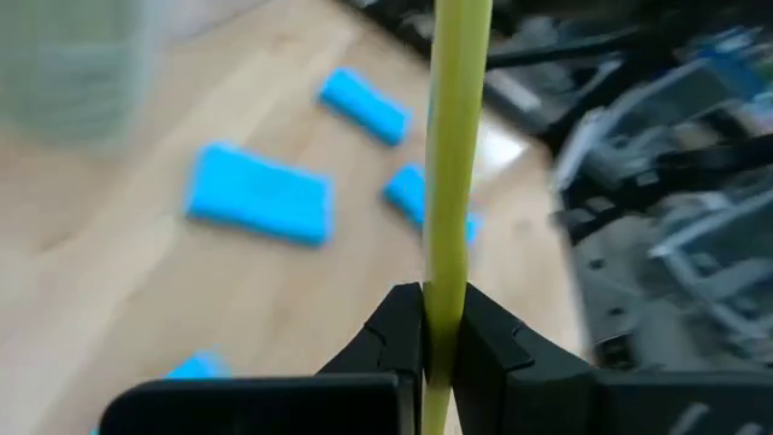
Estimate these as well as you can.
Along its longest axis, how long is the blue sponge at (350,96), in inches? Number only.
4.2
